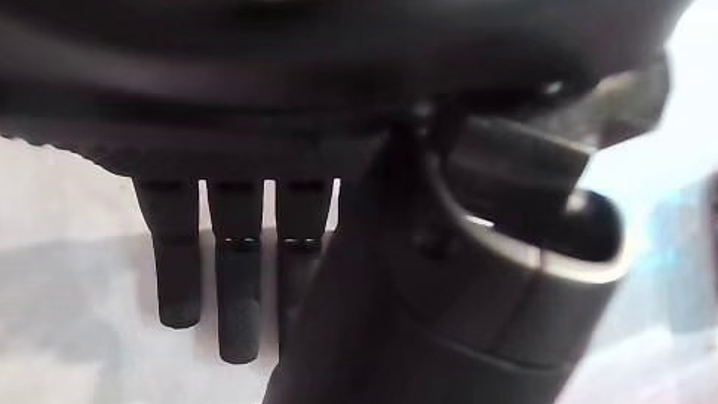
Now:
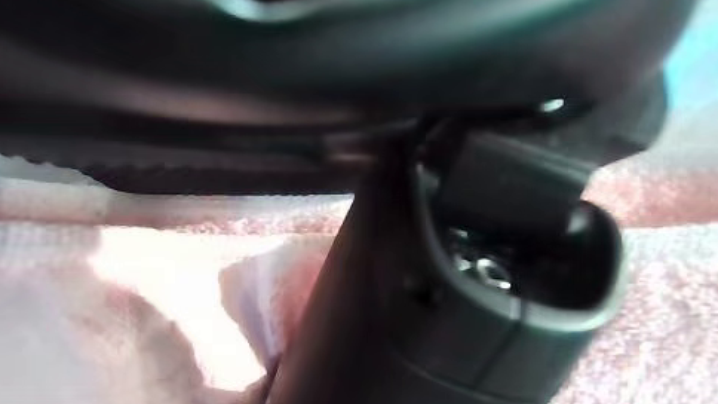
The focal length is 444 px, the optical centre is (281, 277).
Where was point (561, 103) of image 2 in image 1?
on the gripper
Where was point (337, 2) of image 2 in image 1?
moved
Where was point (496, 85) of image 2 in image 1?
on the gripper
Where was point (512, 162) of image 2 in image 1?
on the gripper
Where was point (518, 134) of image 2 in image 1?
on the gripper
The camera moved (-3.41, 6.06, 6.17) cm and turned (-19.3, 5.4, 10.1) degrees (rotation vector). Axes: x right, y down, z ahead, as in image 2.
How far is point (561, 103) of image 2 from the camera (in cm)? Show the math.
In image 1: it moves with the camera, so can't triangulate
Depth ≈ 5.5 cm
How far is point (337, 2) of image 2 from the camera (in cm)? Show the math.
In image 1: it moved, so can't triangulate
Depth ≈ 4.3 cm
